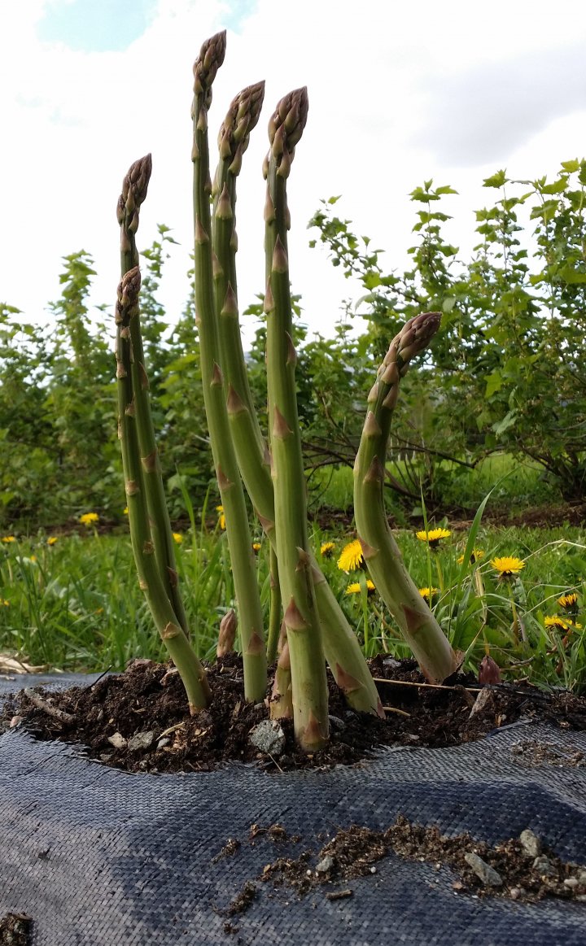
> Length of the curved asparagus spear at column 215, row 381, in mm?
In the real world, the longest dimension of the curved asparagus spear at column 215, row 381 is about 240 millimetres.
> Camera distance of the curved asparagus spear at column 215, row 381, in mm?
The camera is separated from the curved asparagus spear at column 215, row 381 by 456 millimetres.
